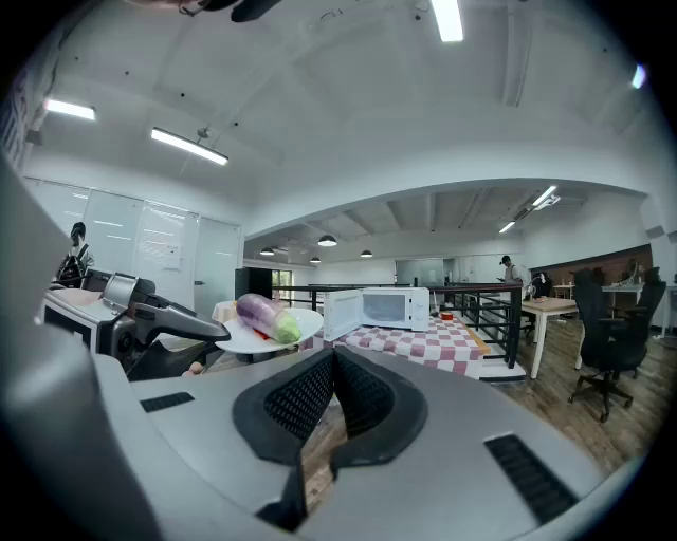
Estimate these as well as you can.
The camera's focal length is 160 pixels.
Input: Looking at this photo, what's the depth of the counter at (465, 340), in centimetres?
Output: Estimated at 60.4 cm.
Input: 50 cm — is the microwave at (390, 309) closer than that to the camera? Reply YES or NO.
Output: NO
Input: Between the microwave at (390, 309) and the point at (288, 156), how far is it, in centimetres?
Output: Close to 341.6 cm.
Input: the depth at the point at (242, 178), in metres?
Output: Looks like 3.062 m.
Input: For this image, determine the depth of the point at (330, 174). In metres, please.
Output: Estimated at 2.349 m.
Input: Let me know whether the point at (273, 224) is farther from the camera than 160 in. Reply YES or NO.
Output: NO
